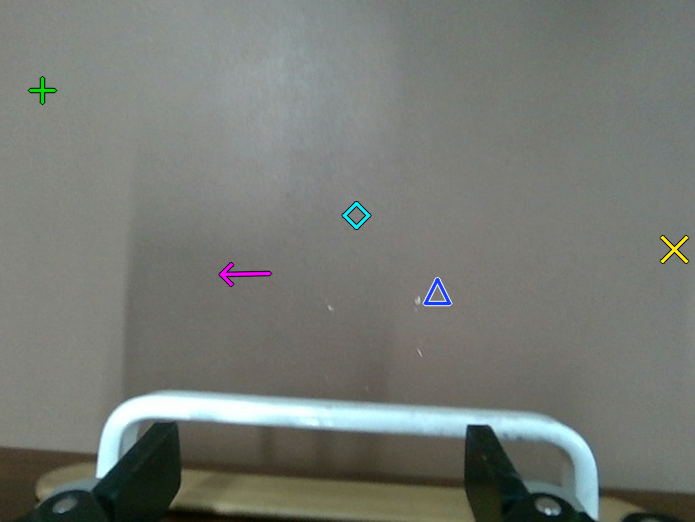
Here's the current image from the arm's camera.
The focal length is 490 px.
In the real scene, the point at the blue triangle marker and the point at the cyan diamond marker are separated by 0.070 m, point to point.
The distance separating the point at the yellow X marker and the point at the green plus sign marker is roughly 0.419 m.
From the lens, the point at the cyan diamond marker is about 0.309 m away.
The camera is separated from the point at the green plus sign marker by 0.322 m.
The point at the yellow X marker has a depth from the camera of 0.297 m.
